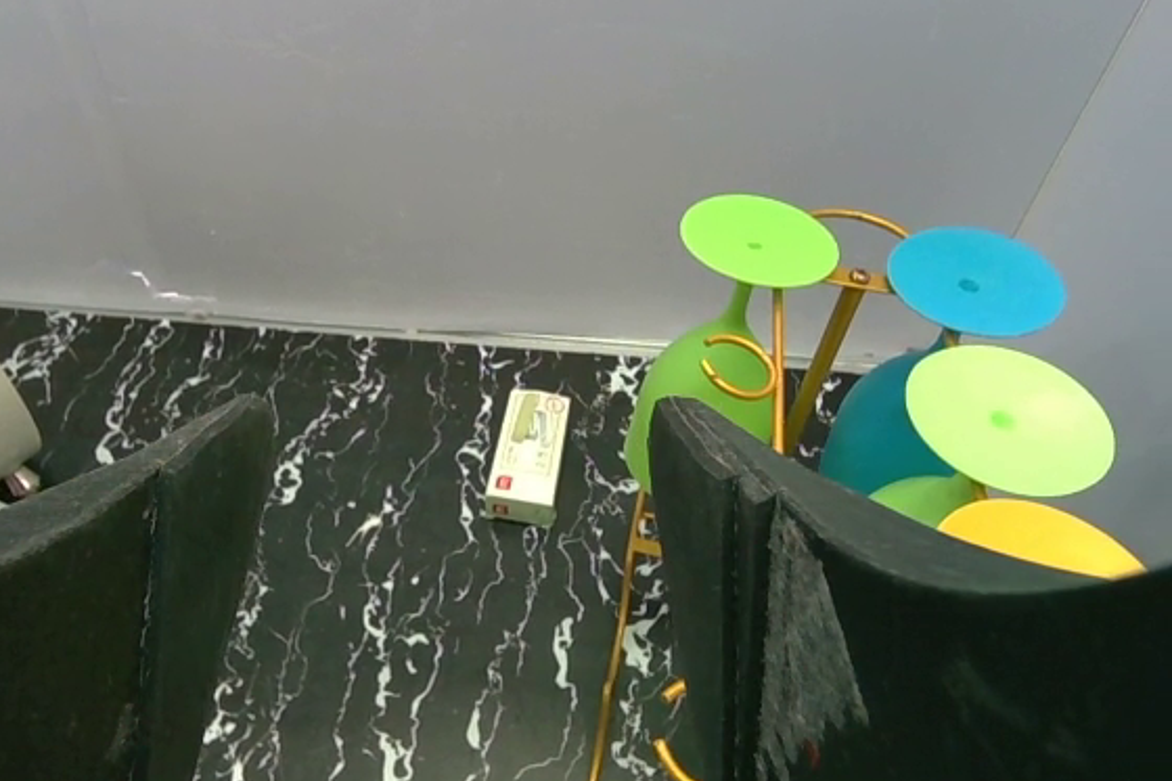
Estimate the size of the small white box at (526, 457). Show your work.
True span: about 11.7 cm
Edges: (518, 521), (535, 390)
Span in pixels = sqrt((535 - 518)^2 + (521 - 390)^2) = 132 px
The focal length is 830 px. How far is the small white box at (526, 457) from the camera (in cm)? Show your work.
Depth = focal length * true span / span in pixels = 830 * 11.7 / 132 = 73.6 cm
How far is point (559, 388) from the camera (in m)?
0.776
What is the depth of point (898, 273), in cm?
38.8
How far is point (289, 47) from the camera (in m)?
0.665
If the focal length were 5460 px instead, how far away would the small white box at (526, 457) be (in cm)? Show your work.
Depth = focal length * true span / span in pixels = 5460 * 11.7 / 132 = 484.0 cm
